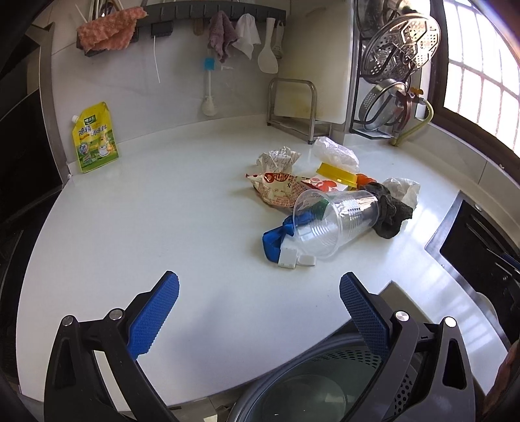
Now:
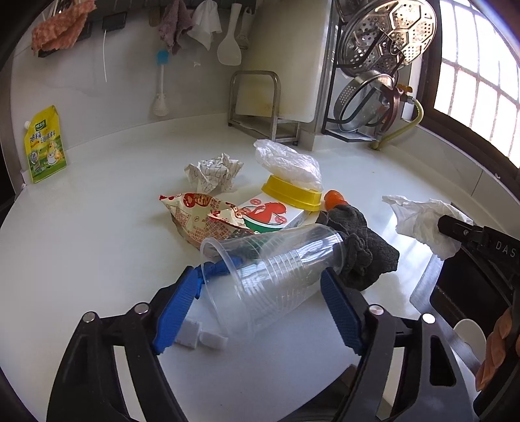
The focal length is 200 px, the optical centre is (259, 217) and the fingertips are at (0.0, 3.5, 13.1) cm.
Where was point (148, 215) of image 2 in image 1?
[228, 190]
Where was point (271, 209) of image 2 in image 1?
[327, 184]
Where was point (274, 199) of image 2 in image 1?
[327, 178]
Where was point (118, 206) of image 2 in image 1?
[196, 185]
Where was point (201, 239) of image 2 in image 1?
[282, 203]
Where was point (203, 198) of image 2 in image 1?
[281, 175]
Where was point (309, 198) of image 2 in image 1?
[351, 177]
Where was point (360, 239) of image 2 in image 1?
[387, 199]
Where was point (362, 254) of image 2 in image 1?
[390, 207]
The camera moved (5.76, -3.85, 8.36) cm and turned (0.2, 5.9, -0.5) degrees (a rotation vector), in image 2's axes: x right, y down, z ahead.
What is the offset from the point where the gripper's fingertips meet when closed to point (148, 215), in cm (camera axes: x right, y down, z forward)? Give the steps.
Match in image 1: (228, 190)
Lens distortion: too large to triangulate
Depth by eye ≈ 21.4 cm
Right of the camera ≈ -13.5 cm
Down from the camera ≈ -0.2 cm
From the fingertips = (right, down, depth) - fingertips = (-13.5, -0.2, 21.4) - (0.0, 3.5, 13.1) = (-13.5, -3.7, 8.3) cm
Would closing now pinch that exact spot? no
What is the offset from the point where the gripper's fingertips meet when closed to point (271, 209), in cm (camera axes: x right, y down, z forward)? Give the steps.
Match in image 1: (327, 184)
Lens distortion: too large to triangulate
Depth by eye ≈ 19.9 cm
Right of the camera = (x - centre x) * depth / focal length = (271 - 259) * 19.9 / 200 = 1.2 cm
Down from the camera = (y - centre y) * depth / focal length = (209 - 217) * 19.9 / 200 = -0.8 cm
From the fingertips = (right, down, depth) - fingertips = (1.2, -0.8, 19.9) - (0.0, 3.5, 13.1) = (1.2, -4.3, 6.8) cm
Would closing now pinch that exact spot? no
